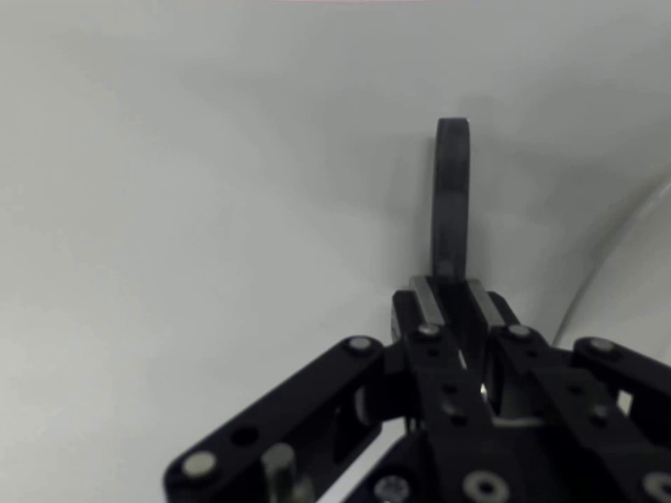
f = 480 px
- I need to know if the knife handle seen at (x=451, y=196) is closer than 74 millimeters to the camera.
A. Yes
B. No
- B
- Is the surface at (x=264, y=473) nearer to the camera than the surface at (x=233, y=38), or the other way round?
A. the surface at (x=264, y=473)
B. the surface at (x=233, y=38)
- A
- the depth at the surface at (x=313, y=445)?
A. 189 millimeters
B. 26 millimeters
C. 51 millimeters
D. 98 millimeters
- D
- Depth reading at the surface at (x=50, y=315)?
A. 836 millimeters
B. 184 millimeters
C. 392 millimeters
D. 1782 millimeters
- B
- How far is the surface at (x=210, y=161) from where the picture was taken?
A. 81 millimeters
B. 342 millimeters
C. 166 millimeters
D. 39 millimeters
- C
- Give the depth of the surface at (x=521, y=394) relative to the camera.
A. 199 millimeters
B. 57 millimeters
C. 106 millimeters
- C
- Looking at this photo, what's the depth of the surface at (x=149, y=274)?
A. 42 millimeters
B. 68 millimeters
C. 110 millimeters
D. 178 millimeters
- D
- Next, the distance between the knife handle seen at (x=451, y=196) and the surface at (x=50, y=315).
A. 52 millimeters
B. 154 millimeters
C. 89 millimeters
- B
